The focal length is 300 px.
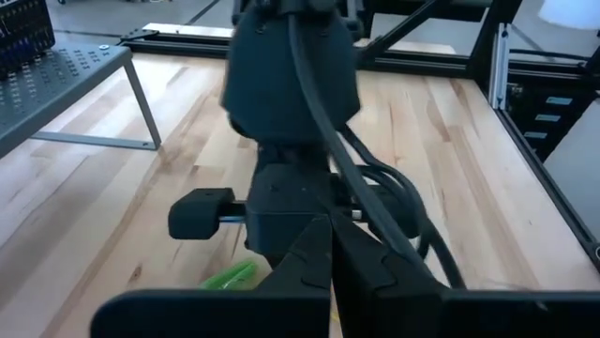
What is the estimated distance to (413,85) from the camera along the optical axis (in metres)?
0.579

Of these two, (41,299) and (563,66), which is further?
(563,66)

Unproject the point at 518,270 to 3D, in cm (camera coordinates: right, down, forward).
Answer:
(21.3, 9.7, 29.6)

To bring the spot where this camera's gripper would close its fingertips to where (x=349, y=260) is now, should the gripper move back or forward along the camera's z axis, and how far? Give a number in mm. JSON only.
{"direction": "back", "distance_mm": 33}

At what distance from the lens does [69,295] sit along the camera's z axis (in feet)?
0.868

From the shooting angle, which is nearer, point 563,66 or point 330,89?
point 330,89

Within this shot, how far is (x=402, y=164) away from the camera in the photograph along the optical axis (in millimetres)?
409

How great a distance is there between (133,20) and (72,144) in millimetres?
3678

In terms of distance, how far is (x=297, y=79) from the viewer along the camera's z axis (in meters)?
0.136

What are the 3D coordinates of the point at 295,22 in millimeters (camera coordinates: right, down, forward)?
(-3, -66, 134)

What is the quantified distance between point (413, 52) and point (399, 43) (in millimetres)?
70

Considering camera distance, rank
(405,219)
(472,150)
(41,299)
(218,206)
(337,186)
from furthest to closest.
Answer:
(472,150) > (41,299) > (218,206) > (405,219) > (337,186)

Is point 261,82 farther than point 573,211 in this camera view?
No

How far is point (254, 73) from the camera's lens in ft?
0.445

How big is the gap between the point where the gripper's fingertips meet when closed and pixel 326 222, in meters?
0.014

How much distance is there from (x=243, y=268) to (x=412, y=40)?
68.0 cm

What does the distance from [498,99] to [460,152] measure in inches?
7.23

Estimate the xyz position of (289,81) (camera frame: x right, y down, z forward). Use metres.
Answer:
(-0.006, -0.041, 0.137)

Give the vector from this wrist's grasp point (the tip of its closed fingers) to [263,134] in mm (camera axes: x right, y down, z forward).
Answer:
(-28, -37, 33)

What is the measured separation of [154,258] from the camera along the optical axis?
29.4cm

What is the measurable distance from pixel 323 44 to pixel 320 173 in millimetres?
77

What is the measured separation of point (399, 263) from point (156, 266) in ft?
0.923

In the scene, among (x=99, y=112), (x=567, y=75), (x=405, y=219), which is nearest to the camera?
(x=405, y=219)

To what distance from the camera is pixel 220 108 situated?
0.499 m

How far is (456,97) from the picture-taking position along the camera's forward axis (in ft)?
1.814

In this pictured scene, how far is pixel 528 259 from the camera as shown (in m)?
0.306

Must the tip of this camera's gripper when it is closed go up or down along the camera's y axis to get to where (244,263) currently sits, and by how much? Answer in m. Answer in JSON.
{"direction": "down", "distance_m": 0.069}
